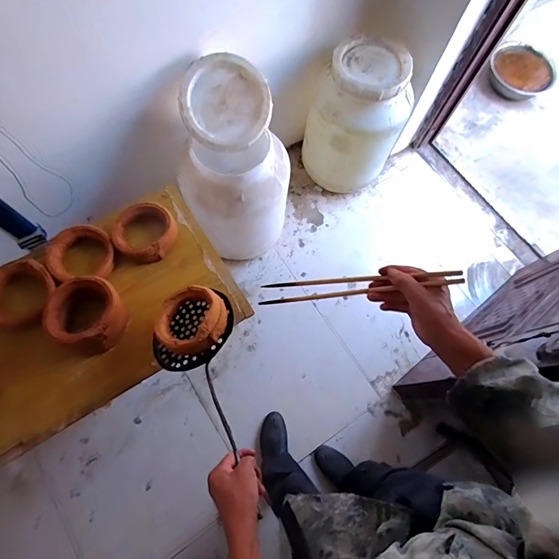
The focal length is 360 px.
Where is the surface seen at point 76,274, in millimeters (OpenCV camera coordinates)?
(-560, -13, 999)

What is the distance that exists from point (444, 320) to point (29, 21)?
1674 mm

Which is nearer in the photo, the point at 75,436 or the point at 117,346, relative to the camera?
the point at 117,346

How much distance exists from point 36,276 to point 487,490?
1141 millimetres

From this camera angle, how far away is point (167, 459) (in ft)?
4.754

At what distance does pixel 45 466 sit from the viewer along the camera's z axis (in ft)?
4.734

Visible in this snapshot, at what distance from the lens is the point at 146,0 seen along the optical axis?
1294 mm

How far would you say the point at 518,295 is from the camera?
4.146 feet

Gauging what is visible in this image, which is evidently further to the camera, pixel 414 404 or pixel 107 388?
pixel 414 404

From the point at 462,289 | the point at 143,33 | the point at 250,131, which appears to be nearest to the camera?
the point at 250,131

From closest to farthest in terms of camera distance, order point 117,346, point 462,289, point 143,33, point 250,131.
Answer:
point 117,346 → point 250,131 → point 143,33 → point 462,289

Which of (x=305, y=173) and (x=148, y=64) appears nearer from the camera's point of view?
(x=148, y=64)

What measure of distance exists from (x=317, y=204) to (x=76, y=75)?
1.113 metres

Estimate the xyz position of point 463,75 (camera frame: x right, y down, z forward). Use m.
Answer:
(0.712, -0.789, 1.402)

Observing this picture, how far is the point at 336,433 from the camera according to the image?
1.469 m

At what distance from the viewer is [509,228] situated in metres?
1.651

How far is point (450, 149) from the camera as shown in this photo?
1.787 meters

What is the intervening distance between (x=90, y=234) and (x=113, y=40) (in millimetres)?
866

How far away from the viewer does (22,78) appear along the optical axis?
1349 mm

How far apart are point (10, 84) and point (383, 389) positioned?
6.098 ft

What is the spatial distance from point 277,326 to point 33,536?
1257mm

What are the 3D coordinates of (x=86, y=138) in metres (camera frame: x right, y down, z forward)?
(-0.824, -0.603, 1.545)

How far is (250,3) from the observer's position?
125.5 cm
